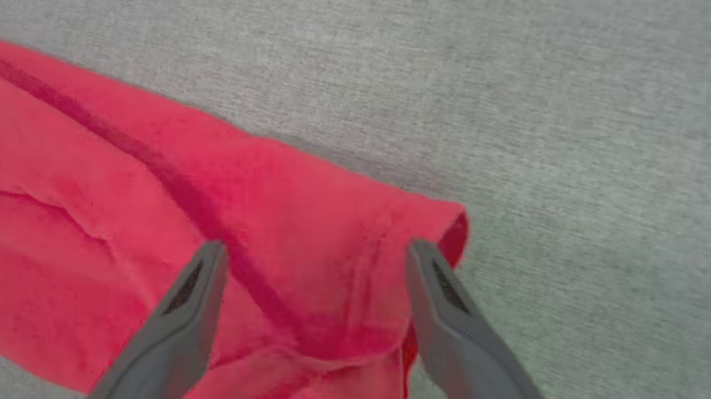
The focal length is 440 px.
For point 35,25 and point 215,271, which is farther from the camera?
point 35,25

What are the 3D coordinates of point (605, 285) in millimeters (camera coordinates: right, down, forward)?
(78, 27, 149)

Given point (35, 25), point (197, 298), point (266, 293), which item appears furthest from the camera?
point (35, 25)

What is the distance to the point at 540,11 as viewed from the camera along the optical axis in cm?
15.7

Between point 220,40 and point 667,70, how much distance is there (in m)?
0.158

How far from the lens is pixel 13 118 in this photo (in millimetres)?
154

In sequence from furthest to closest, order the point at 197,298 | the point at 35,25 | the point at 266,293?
the point at 35,25 > the point at 266,293 > the point at 197,298

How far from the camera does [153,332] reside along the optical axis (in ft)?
0.245

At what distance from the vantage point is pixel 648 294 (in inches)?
5.80

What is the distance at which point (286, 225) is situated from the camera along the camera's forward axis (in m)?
0.143

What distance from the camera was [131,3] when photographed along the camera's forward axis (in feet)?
0.583

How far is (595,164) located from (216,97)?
0.446 ft

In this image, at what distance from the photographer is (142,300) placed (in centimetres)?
14.9

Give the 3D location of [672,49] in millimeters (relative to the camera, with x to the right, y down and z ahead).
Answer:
(103, -49, 152)

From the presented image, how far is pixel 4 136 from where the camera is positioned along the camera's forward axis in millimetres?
155

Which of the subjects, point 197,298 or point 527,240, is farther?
point 527,240

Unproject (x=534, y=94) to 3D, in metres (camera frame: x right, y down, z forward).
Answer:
(0.060, -0.036, 0.155)

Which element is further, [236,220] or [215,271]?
[236,220]

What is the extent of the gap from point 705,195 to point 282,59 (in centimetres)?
14.7

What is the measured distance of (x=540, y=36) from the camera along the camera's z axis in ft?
0.513

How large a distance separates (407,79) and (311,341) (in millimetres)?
96

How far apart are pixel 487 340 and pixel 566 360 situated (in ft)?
0.287

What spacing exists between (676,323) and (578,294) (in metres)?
0.029
